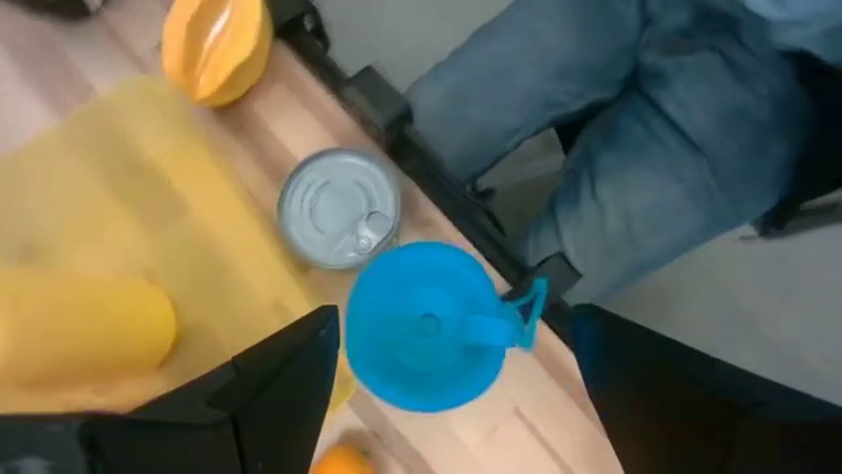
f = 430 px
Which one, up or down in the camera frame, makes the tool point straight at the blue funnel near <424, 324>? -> Down
